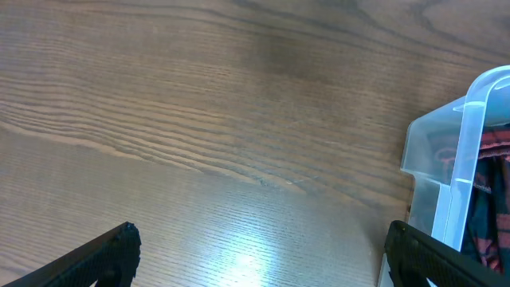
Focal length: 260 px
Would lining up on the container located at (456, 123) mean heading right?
yes
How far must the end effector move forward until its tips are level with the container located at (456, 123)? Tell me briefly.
The axial distance from the jaws to the container located at (456, 123) is 12.4cm.
